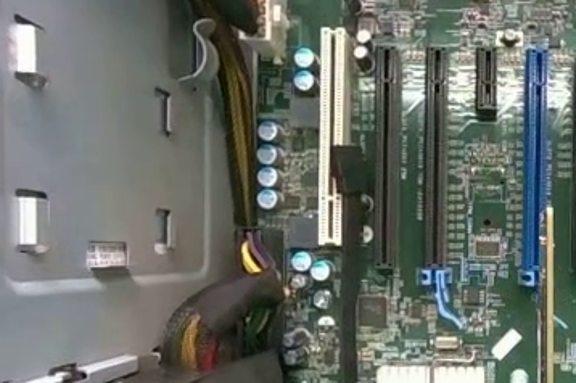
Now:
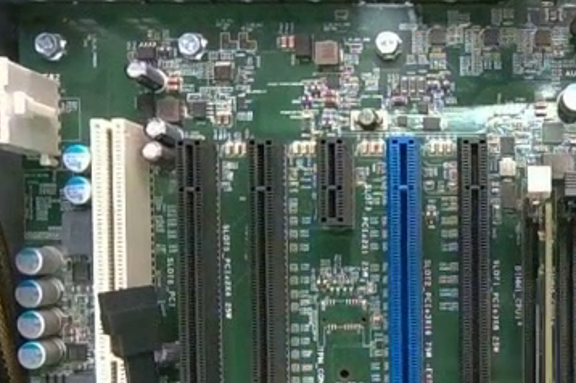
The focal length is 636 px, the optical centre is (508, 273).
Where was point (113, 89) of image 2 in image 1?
[325, 11]
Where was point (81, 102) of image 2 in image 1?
[302, 19]
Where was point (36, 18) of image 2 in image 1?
out of view
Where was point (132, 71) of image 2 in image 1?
out of view
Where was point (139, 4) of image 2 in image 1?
out of view
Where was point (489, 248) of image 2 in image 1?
out of view
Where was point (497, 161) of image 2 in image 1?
out of view
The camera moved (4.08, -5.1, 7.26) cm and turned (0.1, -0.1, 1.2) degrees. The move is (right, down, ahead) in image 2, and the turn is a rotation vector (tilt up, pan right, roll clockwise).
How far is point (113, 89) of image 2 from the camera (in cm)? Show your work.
Match in image 1: (325, 11)
Lens distortion: small
Corrected for the turn = (325, 11) rotated by (-0.1, 0.1, -1.2) degrees = (321, 16)
Disparity in x = 321 - 113 = 208 px
Pixels from centre = 321 - 508 = -187 px
Depth = (focal length * move right - pixels from centre * move ahead) / disparity = (636 * 4.08 - (-187) * 7.26) / 208 = (2594.88 - (-1357.62)) / 208 = 3952.5 / 208 = 19.0 cm
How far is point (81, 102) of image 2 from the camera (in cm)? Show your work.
Match in image 1: (302, 19)
Lens distortion: too large to triangulate
Estimated depth ≈ 18.7 cm
